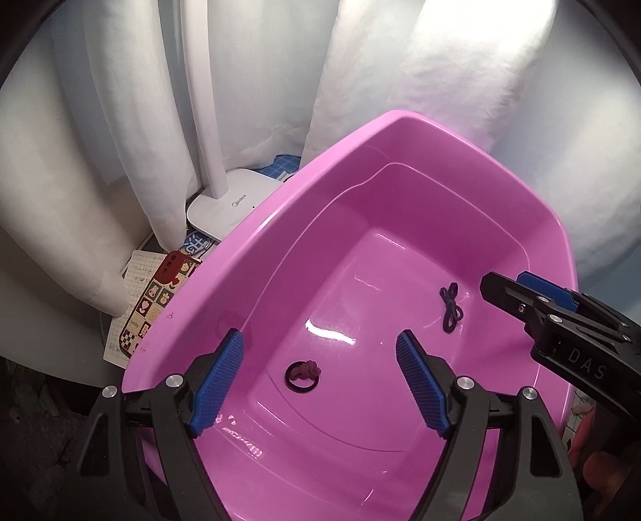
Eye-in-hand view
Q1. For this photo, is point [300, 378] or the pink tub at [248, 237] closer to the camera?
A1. the pink tub at [248, 237]

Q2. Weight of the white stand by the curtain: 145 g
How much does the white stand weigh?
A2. 145 g

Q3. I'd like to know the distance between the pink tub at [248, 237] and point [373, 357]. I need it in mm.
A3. about 224 mm

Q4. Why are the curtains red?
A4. They aren't; they're white.

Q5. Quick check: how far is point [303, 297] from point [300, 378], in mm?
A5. about 94 mm

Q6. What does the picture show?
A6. Black grippers with blue pads are held over a pink plastic tub containing small dark items, with white curtains behind.

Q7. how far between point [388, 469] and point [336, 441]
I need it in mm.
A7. about 76 mm

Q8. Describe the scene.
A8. A pink plastic tub holds a couple of small dark items, including a black loop with a pinkish-brown piece on it. Black gripper jaws with blue ridged pads reach in from the bottom and right. Behind the tub are white curtains, a white lamp-like stand, some paper and a red and beige patterned item.

